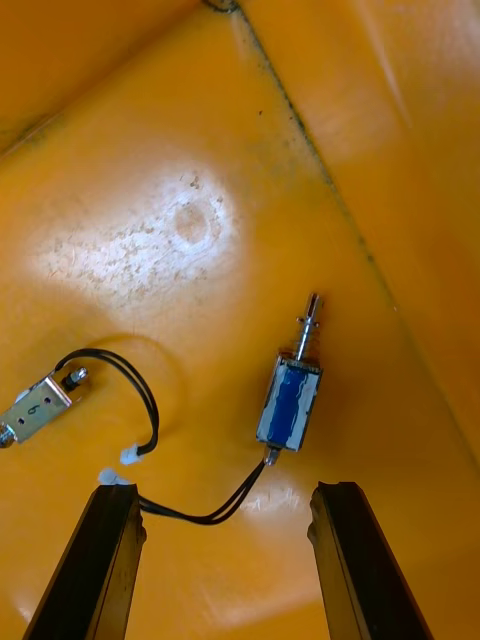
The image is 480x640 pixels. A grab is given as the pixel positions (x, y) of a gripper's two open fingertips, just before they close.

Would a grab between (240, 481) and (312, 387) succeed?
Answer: No

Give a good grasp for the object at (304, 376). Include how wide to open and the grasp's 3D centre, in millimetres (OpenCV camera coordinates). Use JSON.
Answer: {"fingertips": [[233, 389], [336, 417]], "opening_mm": 38, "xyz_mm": [20, 34, 142]}

